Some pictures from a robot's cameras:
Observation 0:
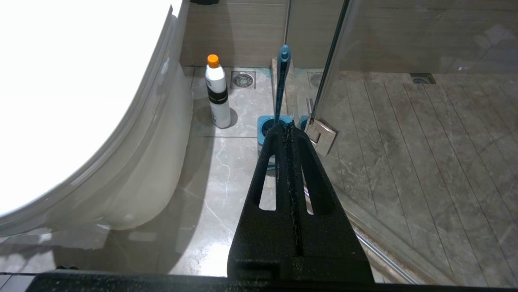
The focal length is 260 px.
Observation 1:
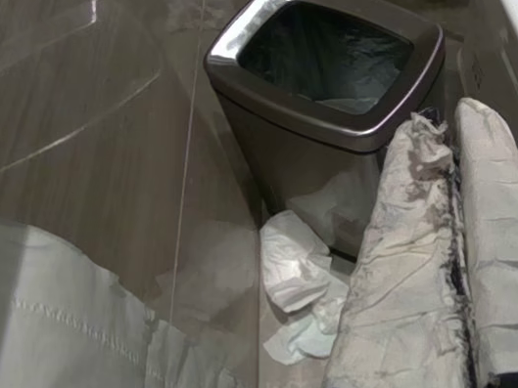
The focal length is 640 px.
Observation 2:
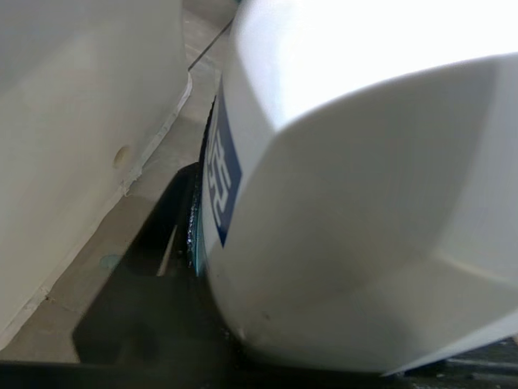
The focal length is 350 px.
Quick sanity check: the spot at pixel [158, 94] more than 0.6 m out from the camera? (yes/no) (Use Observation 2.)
No

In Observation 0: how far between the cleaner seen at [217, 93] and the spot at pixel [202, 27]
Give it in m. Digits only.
0.339

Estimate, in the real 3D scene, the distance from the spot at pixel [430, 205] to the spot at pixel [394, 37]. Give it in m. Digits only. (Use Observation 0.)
0.332

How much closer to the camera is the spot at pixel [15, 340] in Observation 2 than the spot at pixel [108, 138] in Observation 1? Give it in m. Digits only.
0.348

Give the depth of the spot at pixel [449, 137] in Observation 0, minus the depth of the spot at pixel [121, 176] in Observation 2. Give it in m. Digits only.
0.156

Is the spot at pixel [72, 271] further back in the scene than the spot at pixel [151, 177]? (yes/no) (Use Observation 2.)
No

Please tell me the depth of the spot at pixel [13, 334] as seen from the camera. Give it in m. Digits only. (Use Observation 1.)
0.209

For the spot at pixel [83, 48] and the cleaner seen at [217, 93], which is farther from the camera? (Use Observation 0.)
cleaner seen at [217, 93]

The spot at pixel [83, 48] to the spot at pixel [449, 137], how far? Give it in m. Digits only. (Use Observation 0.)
0.661

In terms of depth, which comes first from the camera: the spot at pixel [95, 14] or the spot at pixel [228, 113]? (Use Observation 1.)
spot at pixel [95, 14]

